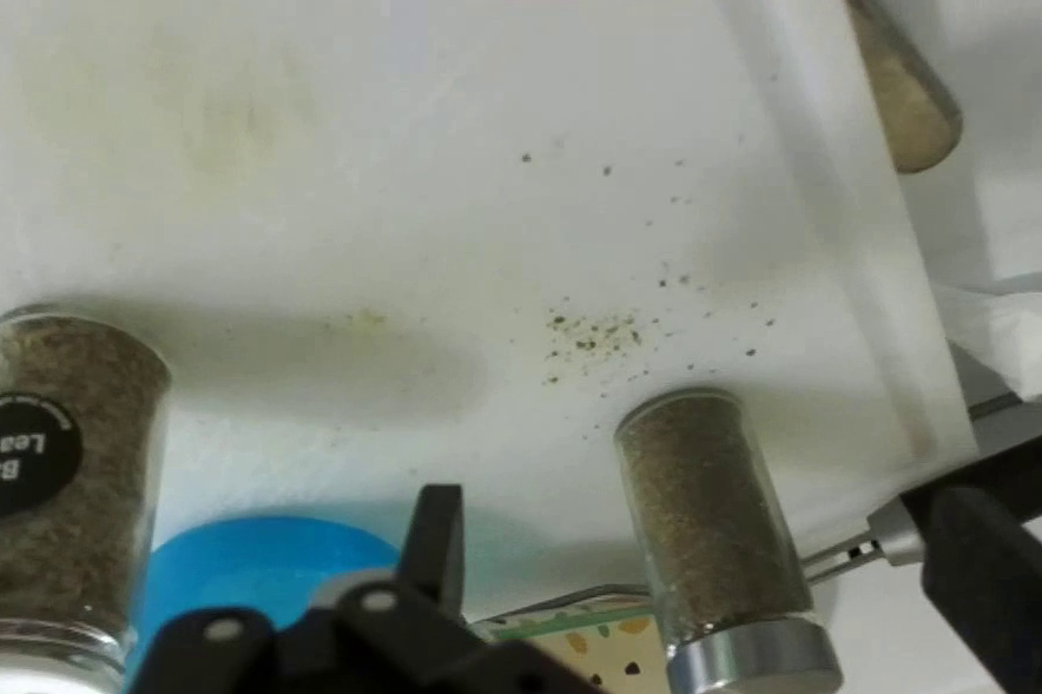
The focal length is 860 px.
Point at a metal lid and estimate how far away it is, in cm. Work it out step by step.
Pixel: (760, 665)
Edges: (668, 680), (836, 657)
Size in the image = √((836 - 668)² + (680 - 657)²) = 170 px
Real size ≈ 4.3 cm
Depth = focal length × real size / size in the image = 860 × 4.3 / 170 = 21.8 cm
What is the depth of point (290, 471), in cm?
27.0
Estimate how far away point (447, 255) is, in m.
0.204
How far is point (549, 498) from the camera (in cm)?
30.4
